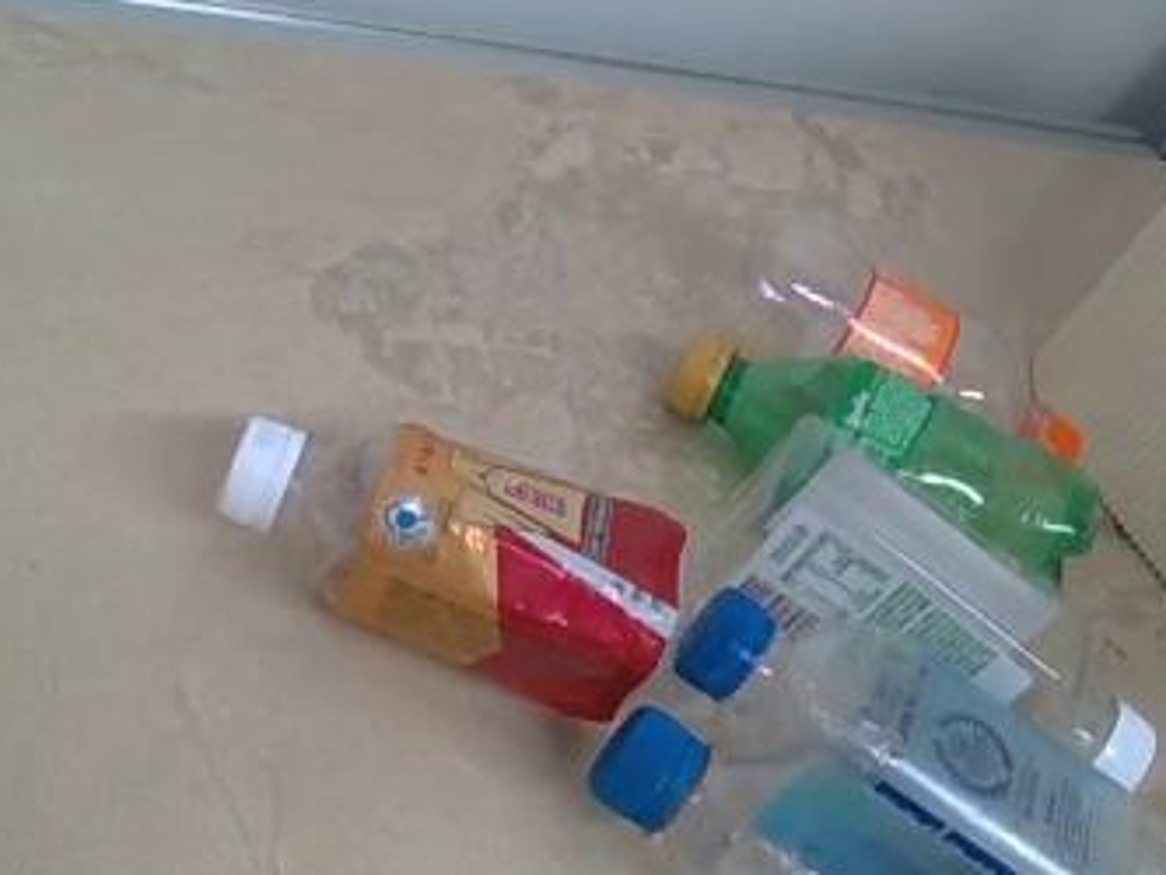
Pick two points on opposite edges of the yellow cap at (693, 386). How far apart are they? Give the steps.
True size ≈ 3.2 cm
Opposite edges: (678, 415), (719, 337)
Size in pixels = √((719 − 678)² + (415 − 337)²) = 88 px
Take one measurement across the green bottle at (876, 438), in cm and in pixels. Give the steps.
True size ≈ 16.1 cm
Opposite edges: (682, 361), (1095, 526)
Size in pixels = √((1095 − 682)² + (526 − 361)²) = 445 px
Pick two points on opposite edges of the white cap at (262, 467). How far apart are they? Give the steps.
True size ≈ 2.9 cm
Opposite edges: (240, 524), (279, 426)
Size in pixels = √((279 − 240)² + (524 − 426)²) = 105 px
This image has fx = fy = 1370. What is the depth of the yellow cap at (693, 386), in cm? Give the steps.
Distance = focal length × true size ÷ size in pixels = 1370 × 3.2 ÷ 88 = 49.8 cm
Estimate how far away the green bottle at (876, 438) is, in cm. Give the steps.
Distance = focal length × true size ÷ size in pixels = 1370 × 16.1 ÷ 445 = 49.6 cm
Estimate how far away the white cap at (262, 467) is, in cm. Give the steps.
Distance = focal length × true size ÷ size in pixels = 1370 × 2.9 ÷ 105 = 37.8 cm
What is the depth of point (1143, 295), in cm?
60.3
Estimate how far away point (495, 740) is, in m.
0.399
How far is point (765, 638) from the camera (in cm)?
41.2
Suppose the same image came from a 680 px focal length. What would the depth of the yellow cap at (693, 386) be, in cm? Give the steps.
Distance = focal length × true size ÷ size in pixels = 680 × 3.2 ÷ 88 = 24.7 cm
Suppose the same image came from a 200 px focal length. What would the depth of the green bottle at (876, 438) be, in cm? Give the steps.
Distance = focal length × true size ÷ size in pixels = 200 × 16.1 ÷ 445 = 7.2 cm
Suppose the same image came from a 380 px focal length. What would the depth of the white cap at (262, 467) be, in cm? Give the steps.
Distance = focal length × true size ÷ size in pixels = 380 × 2.9 ÷ 105 = 10.5 cm
